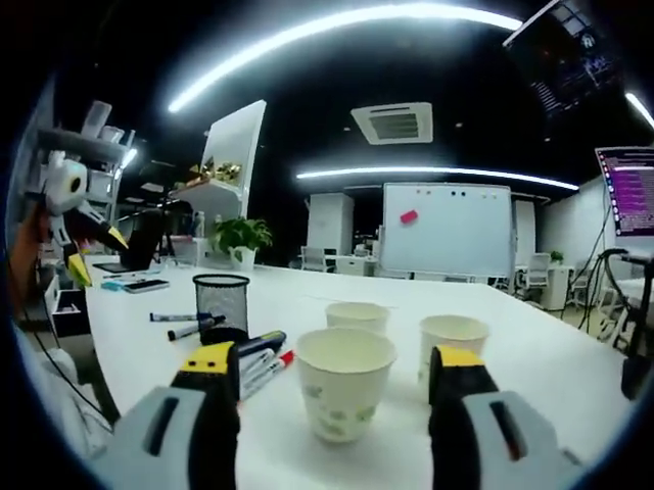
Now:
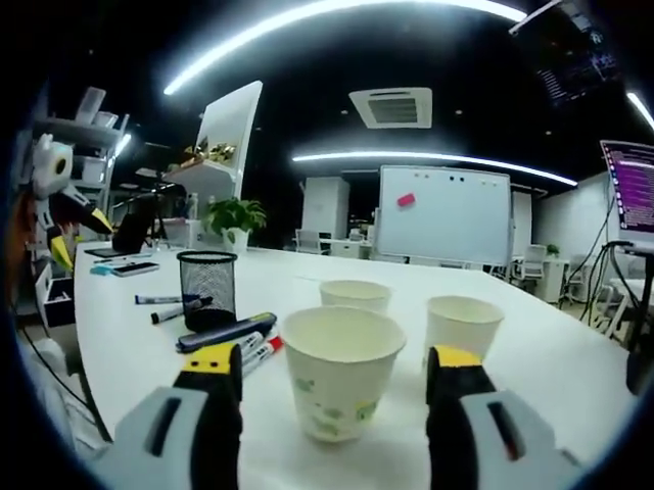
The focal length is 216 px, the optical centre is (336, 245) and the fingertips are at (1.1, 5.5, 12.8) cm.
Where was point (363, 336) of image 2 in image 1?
[362, 352]
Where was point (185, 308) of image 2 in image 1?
[200, 326]
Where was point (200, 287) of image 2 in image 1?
[215, 307]
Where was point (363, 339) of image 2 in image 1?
[362, 355]
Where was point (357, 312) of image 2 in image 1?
[357, 333]
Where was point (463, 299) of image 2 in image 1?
[455, 318]
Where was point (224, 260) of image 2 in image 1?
[237, 284]
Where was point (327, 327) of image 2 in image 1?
[332, 345]
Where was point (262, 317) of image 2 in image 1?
[272, 336]
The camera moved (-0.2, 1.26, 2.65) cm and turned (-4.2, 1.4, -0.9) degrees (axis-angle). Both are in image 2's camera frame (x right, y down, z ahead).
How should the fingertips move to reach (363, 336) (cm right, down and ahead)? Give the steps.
Same point in image 1: (362, 352)
Lens distortion: small
Corrected for the turn = (362, 352) rotated by (4.2, -1.4, 0.9) degrees = (354, 333)
Shift in x = 354 - 363 = -9 px, too small to triangulate
Estimated depth ≈ 13.9 cm
Right of the camera ≈ 1.8 cm
Down from the camera ≈ 6.3 cm
From the fingertips = (right, down, depth) - fingertips = (1.8, 6.3, 13.9) - (1.1, 5.5, 12.8) = (0.7, 0.8, 1.1) cm
Would the fingertips close on that exact spot? maybe
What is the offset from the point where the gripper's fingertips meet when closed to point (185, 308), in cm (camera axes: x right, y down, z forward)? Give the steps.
Same point in image 1: (200, 326)
Lens distortion: too large to triangulate
Estimated depth ≈ 22.2 cm
Right of the camera ≈ -19.7 cm
Down from the camera ≈ 8.3 cm
From the fingertips = (right, down, depth) - fingertips = (-19.7, 8.3, 22.2) - (1.1, 5.5, 12.8) = (-20.8, 2.8, 9.4) cm
Would the fingertips close on that exact spot? no
